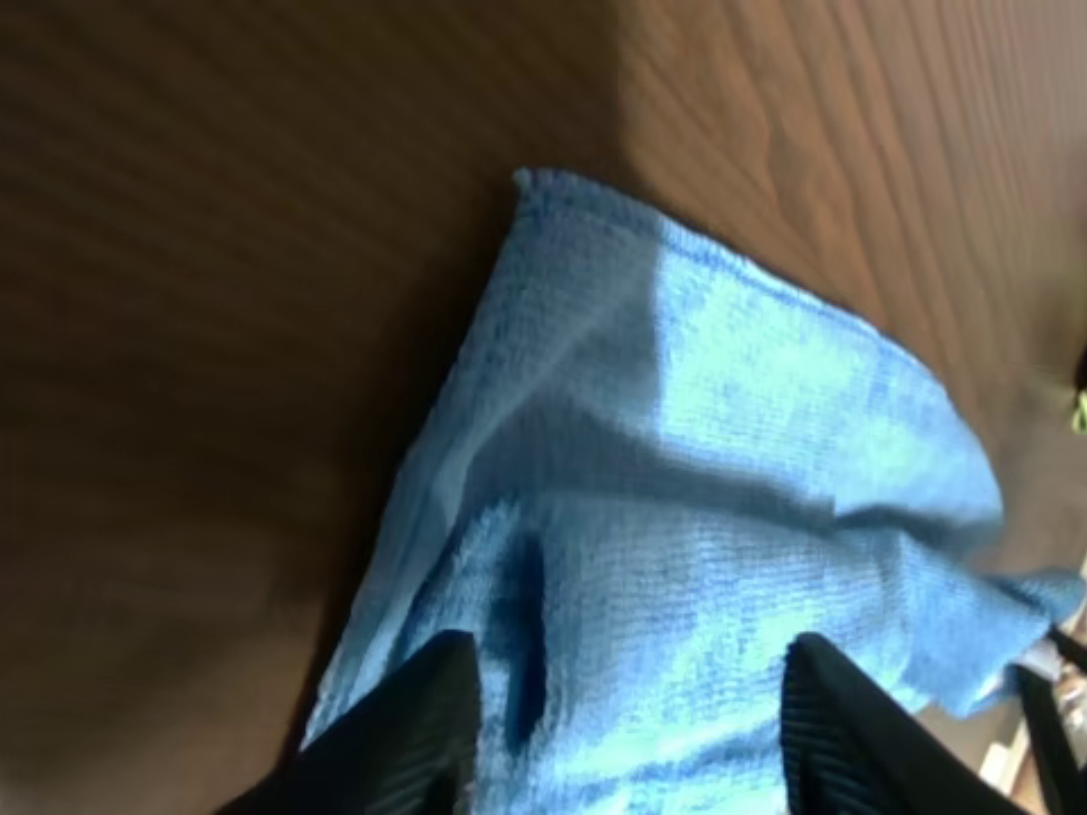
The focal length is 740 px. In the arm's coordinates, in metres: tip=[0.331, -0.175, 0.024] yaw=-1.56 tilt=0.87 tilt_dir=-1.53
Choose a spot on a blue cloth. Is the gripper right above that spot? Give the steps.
Blue cloth: at (696, 487)
Going straight down, the gripper lands at: (486, 586)
Offset right in the image ≈ 0.058 m
Offset up in the image ≈ -0.011 m, after correcting for the viewing angle (in raw pixels, the point is above the landing spot)
Image right, in the arm's axes = (cos(yaw), sin(yaw)) = (cos(-1.56), sin(-1.56)) = (0.011, -1.000)
Image up, in the arm's axes = (-sin(yaw), cos(yaw)) = (1.000, 0.011)
Move = offset right × image right + offset up × image up = 0.058 × (0.011, -1.000) + (-0.011) × (1.000, 0.011) = (-0.010, -0.058) m
New position = tip + move = (0.331, -0.175) + (-0.010, -0.058) = (0.321, -0.233) m
Distance to move = √((-0.010)² + (-0.058)²) = 0.059 m
Lined up (within 0.02 m)? 0.059 ≥ 0.02, so no
